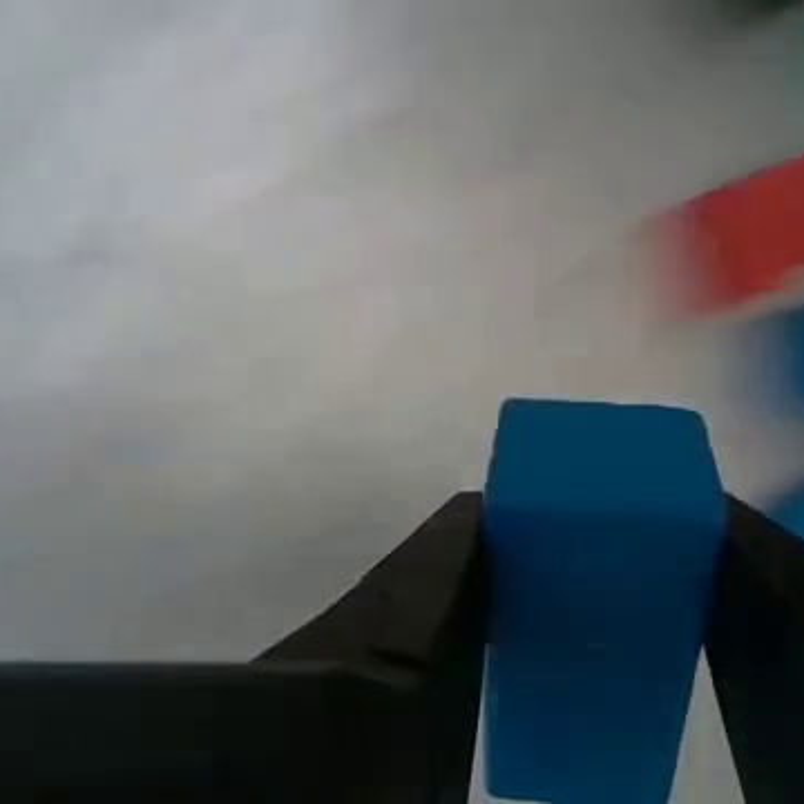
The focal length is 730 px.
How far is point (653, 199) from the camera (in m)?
0.205
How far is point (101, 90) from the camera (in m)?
0.137
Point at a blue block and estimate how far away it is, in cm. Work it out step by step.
Position in the image: (604, 503)
Endpoints: (492, 598), (706, 610)
Apparent size = √((706 − 492)² + (610 − 598)²) = 214 px
Real size ≈ 2.7 cm
Depth = focal length × real size / apparent size = 730 × 2.7 / 214 = 9.2 cm
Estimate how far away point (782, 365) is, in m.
0.227
